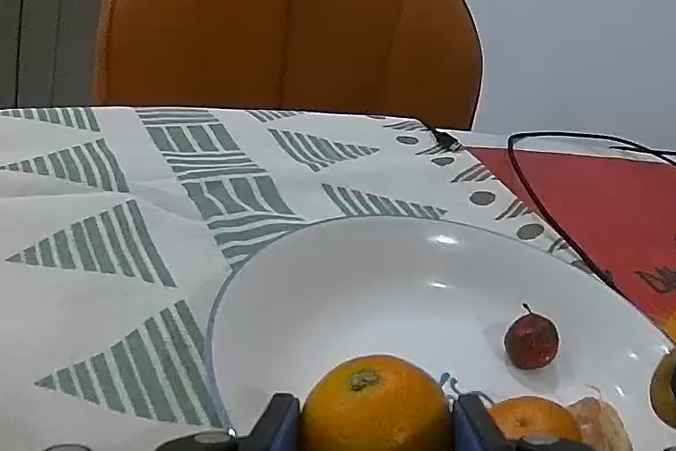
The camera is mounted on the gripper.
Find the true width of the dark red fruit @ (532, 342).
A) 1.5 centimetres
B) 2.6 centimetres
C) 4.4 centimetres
B) 2.6 centimetres

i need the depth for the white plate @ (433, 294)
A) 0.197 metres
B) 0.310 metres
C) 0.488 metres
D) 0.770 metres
B) 0.310 metres

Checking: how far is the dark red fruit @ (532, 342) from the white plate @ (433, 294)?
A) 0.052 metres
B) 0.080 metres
A) 0.052 metres

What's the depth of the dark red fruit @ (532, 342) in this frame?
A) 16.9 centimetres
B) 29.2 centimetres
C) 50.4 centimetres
B) 29.2 centimetres

